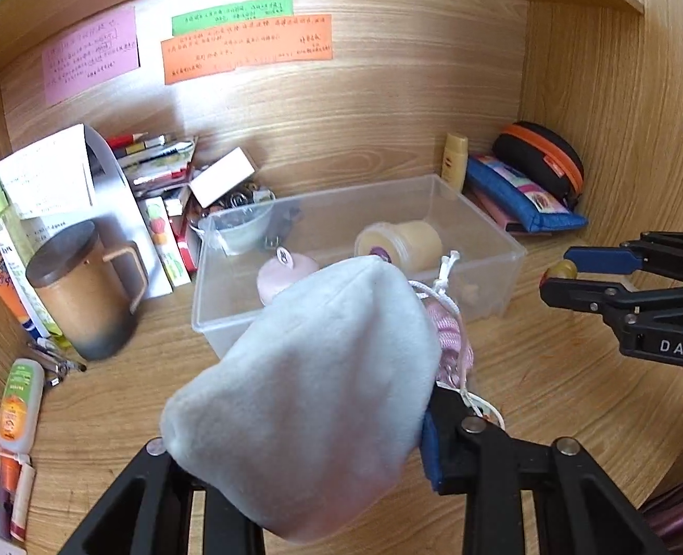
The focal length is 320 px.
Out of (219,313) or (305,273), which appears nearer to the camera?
(219,313)

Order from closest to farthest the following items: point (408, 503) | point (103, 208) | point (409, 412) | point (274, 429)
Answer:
point (274, 429), point (409, 412), point (408, 503), point (103, 208)

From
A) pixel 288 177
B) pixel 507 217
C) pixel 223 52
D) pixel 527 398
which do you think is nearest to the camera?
pixel 527 398

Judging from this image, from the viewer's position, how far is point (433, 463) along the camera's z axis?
6.9 centimetres

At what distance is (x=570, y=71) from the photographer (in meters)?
0.29

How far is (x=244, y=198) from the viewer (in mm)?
349

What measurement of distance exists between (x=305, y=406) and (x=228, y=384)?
1.9 cm

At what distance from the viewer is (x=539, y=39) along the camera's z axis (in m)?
0.32

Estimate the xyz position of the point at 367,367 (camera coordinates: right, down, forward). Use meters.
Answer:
(0.007, 0.025, 0.086)

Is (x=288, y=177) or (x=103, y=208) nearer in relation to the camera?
(x=103, y=208)

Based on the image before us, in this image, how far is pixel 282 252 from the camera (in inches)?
10.80

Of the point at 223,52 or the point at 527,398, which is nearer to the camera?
the point at 527,398

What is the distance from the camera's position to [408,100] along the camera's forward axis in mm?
394

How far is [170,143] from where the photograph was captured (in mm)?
294

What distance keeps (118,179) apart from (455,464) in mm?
315

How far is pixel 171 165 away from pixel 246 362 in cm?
28.0

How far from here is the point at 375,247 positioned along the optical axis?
0.927 feet

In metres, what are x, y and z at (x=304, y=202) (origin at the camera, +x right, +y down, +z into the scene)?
(-0.039, -0.078, 0.326)

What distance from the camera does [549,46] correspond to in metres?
0.31

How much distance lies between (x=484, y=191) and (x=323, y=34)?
0.30 metres

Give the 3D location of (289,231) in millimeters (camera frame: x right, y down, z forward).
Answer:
(-58, -50, 349)

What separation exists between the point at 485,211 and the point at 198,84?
43.4cm

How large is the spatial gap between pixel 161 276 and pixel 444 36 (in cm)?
47.8
